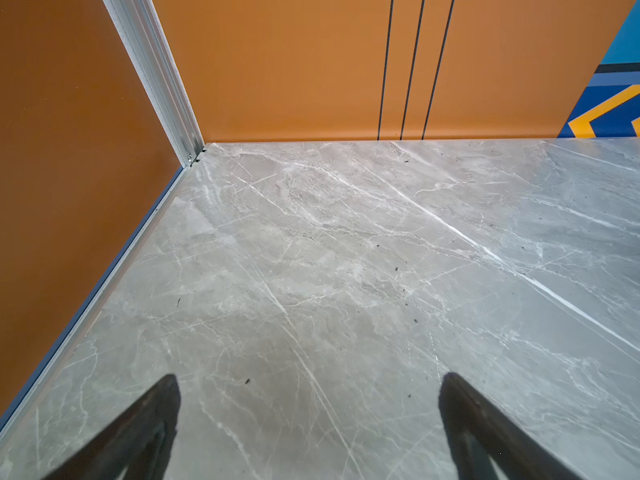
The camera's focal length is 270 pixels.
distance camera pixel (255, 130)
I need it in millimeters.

477

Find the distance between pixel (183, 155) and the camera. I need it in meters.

0.480

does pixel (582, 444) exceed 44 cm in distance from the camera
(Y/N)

N

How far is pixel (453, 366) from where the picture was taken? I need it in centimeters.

21.2

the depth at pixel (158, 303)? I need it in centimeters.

26.4

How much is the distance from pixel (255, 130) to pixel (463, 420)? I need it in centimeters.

48.6

